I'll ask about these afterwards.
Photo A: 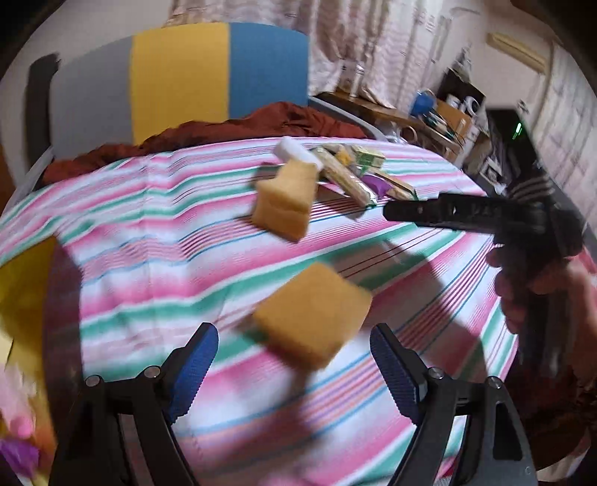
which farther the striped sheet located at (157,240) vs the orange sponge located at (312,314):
the striped sheet
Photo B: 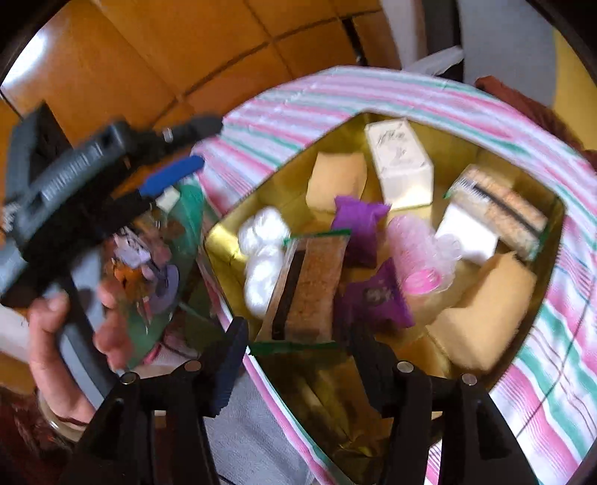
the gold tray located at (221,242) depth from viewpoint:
0.262 meters
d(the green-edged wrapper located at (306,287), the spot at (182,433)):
0.132 meters
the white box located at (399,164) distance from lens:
0.187 meters
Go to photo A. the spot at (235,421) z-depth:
0.122 meters
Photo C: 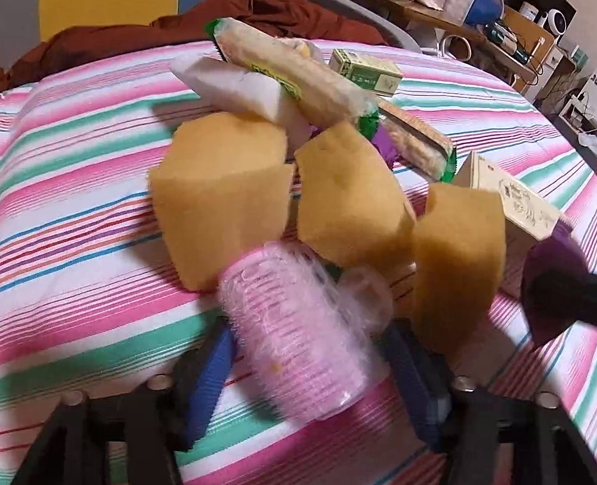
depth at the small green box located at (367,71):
0.264 meters
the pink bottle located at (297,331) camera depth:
0.101 meters
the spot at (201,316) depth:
0.129 meters
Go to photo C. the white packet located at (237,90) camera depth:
0.144 meters
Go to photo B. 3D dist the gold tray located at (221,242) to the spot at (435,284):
0.228 meters
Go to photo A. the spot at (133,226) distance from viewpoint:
0.207 meters
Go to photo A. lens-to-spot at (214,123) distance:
0.380 meters
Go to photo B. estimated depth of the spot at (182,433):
0.043 meters
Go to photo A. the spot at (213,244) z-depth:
0.215 meters
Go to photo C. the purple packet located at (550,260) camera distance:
0.098 meters
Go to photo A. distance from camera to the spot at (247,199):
0.272 meters
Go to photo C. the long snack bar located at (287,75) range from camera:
0.137 meters
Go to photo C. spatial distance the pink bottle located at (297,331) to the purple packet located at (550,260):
0.109 meters
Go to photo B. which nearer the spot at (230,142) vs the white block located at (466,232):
the white block located at (466,232)
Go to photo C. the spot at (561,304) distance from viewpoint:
0.097 meters
